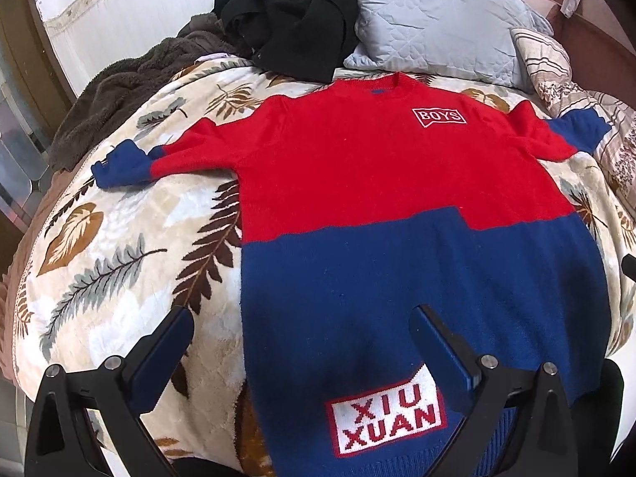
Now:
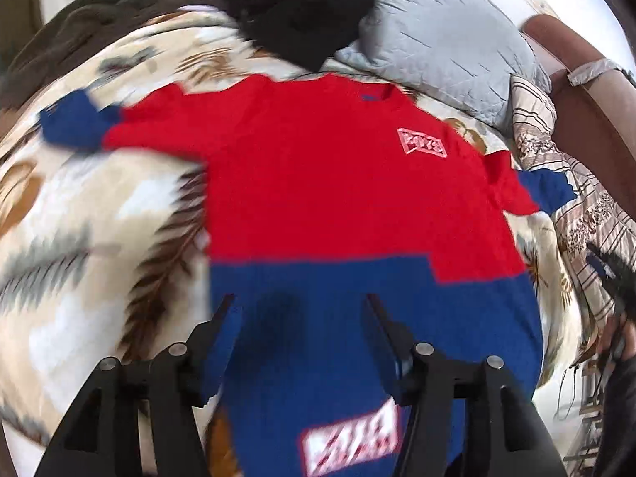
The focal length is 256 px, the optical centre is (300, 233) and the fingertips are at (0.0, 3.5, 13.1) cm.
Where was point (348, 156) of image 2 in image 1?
[366, 142]
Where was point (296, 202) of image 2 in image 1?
[320, 188]
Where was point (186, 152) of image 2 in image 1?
[220, 168]
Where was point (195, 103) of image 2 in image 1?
[223, 131]
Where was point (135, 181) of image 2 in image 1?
[177, 197]
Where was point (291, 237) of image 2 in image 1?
[318, 215]
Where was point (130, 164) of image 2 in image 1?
[172, 185]
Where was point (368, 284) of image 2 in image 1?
[397, 243]
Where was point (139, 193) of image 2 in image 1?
[180, 206]
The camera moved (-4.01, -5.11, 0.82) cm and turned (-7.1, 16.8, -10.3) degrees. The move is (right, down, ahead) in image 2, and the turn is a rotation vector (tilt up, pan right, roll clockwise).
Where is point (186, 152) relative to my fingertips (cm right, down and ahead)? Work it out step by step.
Same point in image 1: (220, 168)
Lens distortion: large, but it has little effect on this depth
Corrected for the turn = (220, 168) rotated by (7.1, -16.8, 10.3) degrees = (140, 96)
Parallax in y = 96 - 152 = -56 px
Pixels from centre = 96 - 233 = -137 px
Depth = (focal length * move down - pixels from centre * move ahead) / parallax = (256 * (-5.11) - (-137) * 0.82) / (-56) = (-1308.16 - (-112.34)) / (-56) = -1195.82 / (-56) = 21.4 cm
Right of the camera: about -10.7 cm
Down from the camera: about -7.5 cm
From the fingertips = (right, down, depth) - fingertips = (-10.7, -7.5, 21.4) - (0.0, 3.5, 13.1) = (-10.7, -11.0, 8.3) cm
If I closed now, would that point be between the fingertips? no
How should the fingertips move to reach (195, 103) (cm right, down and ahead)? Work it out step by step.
Same point in image 1: (223, 131)
Lens distortion: too large to triangulate
Depth by eye: about 26.3 cm
Right of the camera: about -12.8 cm
Down from the camera: about -15.7 cm
From the fingertips = (right, down, depth) - fingertips = (-12.8, -15.7, 26.3) - (0.0, 3.5, 13.1) = (-12.8, -19.2, 13.2) cm
If I closed now, would that point be between the fingertips? no
